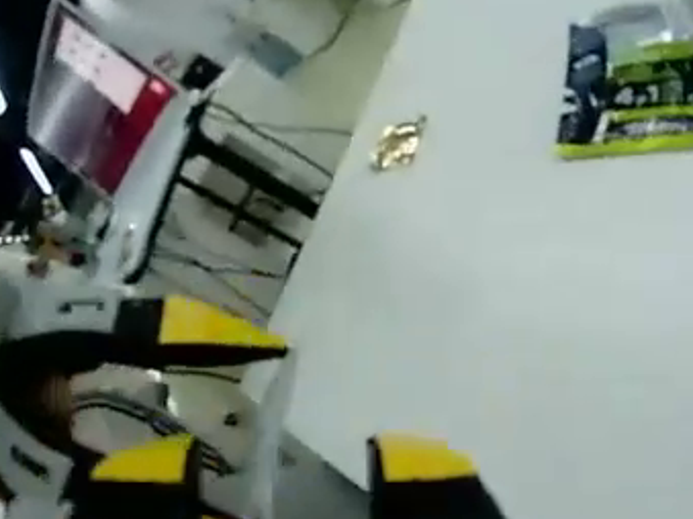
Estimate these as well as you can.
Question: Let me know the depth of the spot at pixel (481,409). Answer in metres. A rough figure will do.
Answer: It's 0.23 m away.

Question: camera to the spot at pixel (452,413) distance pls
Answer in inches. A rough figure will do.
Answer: I'd estimate 10 in.

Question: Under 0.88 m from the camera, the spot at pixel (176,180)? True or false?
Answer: True

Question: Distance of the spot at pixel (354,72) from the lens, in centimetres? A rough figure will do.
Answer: Maybe 258 cm.

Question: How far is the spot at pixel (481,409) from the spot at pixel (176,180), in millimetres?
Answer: Looks like 373 mm.

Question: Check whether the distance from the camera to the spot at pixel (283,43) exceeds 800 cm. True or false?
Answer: False

